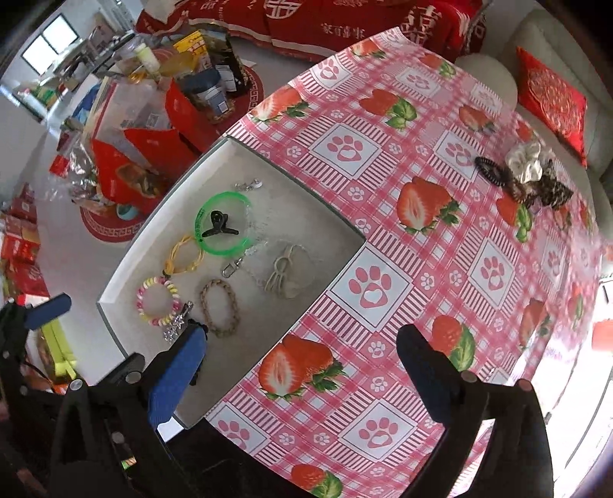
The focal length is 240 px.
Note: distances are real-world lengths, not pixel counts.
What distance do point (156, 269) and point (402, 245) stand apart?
0.996 ft

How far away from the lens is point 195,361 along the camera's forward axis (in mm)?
96

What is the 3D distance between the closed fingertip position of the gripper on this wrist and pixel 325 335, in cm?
12.2

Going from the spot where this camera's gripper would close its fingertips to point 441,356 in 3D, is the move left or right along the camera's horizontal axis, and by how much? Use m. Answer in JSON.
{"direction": "right", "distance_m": 0.056}

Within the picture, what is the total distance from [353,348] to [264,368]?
9.9 cm

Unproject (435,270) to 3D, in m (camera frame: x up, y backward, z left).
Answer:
(-0.010, -0.241, -0.156)

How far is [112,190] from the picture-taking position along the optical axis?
1.134ft

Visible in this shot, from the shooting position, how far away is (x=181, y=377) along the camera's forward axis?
0.271 feet

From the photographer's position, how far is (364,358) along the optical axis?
0.761 ft

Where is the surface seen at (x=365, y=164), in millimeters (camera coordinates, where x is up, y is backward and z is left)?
(123, -273, -82)

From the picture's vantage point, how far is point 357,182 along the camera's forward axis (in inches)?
10.61

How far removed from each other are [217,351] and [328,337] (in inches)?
4.93

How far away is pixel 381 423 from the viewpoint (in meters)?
0.215

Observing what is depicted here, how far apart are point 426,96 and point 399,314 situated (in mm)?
365

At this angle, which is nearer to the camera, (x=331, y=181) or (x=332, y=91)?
(x=331, y=181)

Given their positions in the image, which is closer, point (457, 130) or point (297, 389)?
point (297, 389)

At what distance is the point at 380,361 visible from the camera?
0.230m

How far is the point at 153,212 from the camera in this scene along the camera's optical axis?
0.804 ft

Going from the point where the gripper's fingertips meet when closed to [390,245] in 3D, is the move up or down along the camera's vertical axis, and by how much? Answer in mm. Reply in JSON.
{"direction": "up", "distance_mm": 54}

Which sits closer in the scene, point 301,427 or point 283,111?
point 301,427

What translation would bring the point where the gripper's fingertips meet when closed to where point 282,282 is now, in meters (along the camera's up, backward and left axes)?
(0.014, -0.119, 0.020)

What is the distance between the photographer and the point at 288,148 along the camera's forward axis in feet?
0.939

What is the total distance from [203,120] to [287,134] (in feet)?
1.030

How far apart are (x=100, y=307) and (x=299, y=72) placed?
1.322 meters

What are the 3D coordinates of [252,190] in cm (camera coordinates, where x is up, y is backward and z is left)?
(8.5, -27.0, 5.8)
